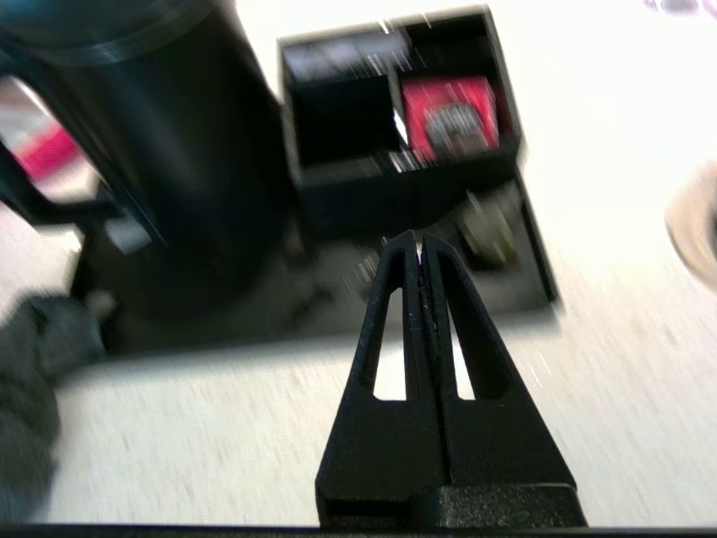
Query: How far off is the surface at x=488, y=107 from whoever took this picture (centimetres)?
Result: 35.7 cm, roughly.
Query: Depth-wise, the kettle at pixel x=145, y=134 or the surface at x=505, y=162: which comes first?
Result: The kettle at pixel x=145, y=134, it seems.
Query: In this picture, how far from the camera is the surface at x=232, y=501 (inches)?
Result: Somewhere near 12.0 in.
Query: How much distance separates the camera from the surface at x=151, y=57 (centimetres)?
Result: The depth is 25.1 cm.
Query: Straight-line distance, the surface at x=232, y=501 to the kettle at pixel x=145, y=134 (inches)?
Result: Estimated: 9.0 in.
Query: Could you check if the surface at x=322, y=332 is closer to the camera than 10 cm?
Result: no
